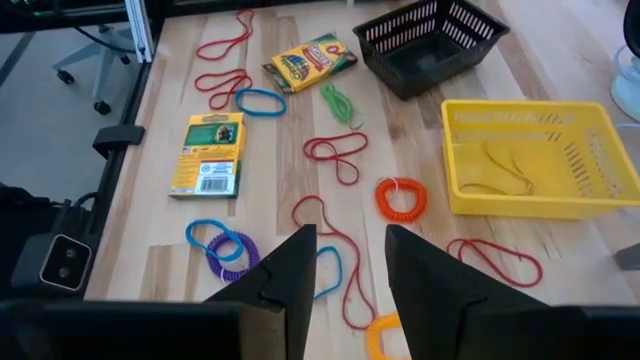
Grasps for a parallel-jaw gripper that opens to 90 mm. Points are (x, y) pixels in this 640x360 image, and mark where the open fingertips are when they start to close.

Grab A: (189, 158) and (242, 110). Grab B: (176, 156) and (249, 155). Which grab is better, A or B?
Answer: B

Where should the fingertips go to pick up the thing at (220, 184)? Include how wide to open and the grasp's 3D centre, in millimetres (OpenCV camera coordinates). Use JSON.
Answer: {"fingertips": [[175, 156], [250, 154]], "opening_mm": 90, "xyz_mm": [-127, -31, 381]}

